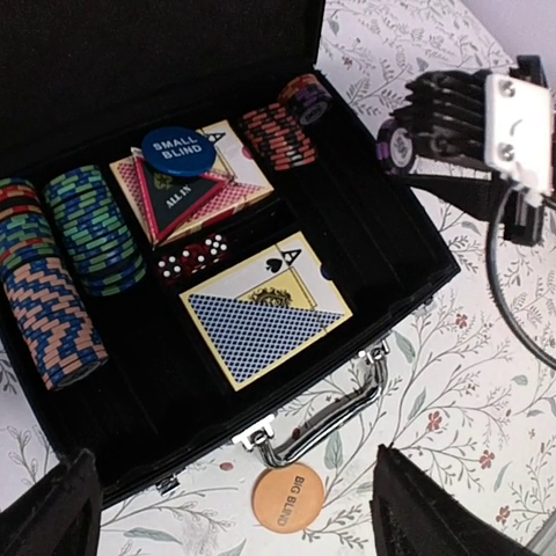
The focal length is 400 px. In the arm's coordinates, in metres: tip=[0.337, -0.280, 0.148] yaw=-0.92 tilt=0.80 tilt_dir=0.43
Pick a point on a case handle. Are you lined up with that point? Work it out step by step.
Case handle: pixel (257, 437)
Spot straight below the gripper: (191, 438)
Offset right in the image ≈ 0.039 m
Offset up in the image ≈ 0.000 m
Image right, in the arm's axes = (cos(yaw), sin(yaw)) = (cos(-0.92), sin(-0.92)) = (0.606, -0.796)
Image up, in the arm's axes = (-sin(yaw), cos(yaw)) = (0.796, 0.606)
Move = offset right × image right + offset up × image up = 0.039 × (0.606, -0.796) + 0.000 × (0.796, 0.606) = (0.024, -0.031) m
Target = tip + move = (0.337, -0.280) + (0.024, -0.031) = (0.361, -0.311) m
Length of the move = √(0.024² + (-0.031)²) = 0.039 m
Lined up (within 0.02 m)? 0.039 ≥ 0.02, so no
